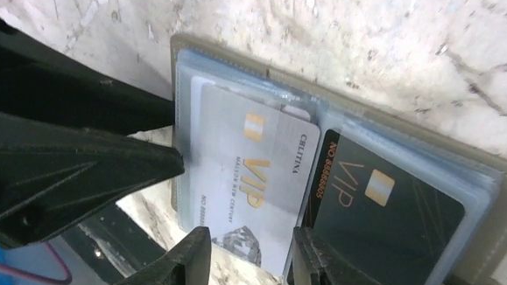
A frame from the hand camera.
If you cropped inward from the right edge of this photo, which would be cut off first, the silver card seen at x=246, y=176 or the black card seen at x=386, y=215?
The black card.
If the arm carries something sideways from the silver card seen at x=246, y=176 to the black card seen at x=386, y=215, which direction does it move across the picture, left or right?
Right.
